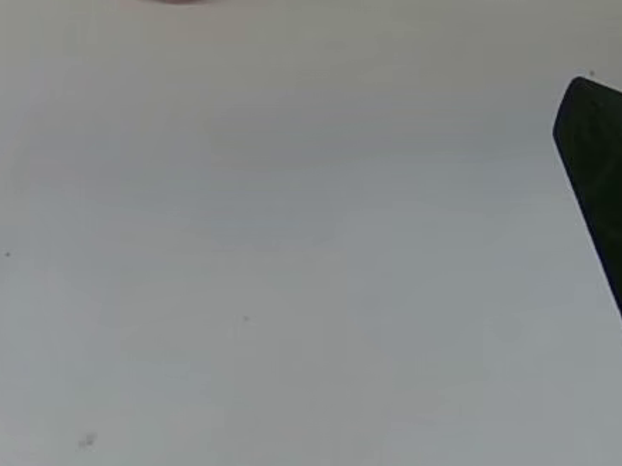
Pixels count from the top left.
Which is further into the scene, pixel (469, 408) or pixel (174, 119)? Pixel (174, 119).
Pixel (473, 187) is how far from the camera? A rough figure will do. Don't use digits. Three hundred forty-four millimetres.
How far from the camera would you say pixel (303, 254) is? A rough figure will do. Don't use digits. Three hundred fifteen millimetres.
Let me check the distance from pixel (4, 401) to pixel (303, 254). A rough figure will do. Don't use digits. One hundred nine millimetres.
Checking: how far is pixel (4, 401) from my camera right now? A rough figure will do. Don't use digits. Two hundred sixty-six millimetres.
Roughly how far is pixel (473, 187) from pixel (281, 363) in the actual scene? A rough figure will do. Don't use digits. One hundred three millimetres.
depth of pixel (281, 363)
A rough figure will do. Don't use digits. Two hundred eighty-eight millimetres.
